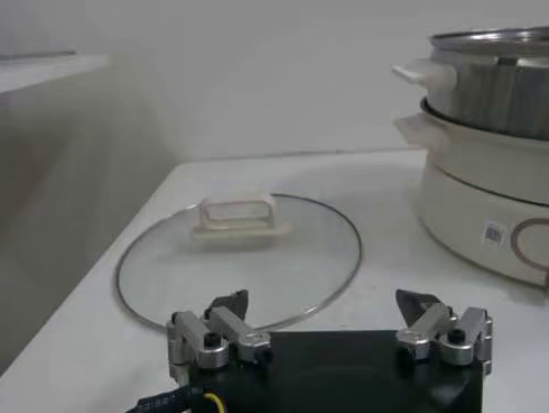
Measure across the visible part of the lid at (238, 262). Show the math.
Real size ≈ 28.5 cm
Opposite edges: (119, 262), (360, 262)
Size in pixels = 360 - 119 = 241 px
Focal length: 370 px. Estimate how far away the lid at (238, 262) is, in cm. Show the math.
Depth = focal length * real size / size in pixels = 370 * 28.5 / 241 = 43.8 cm
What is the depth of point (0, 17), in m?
0.619
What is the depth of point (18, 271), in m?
0.847
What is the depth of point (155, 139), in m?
0.725
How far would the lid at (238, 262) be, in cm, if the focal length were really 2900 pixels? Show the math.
Depth = focal length * real size / size in pixels = 2900 * 28.5 / 241 = 342.9 cm
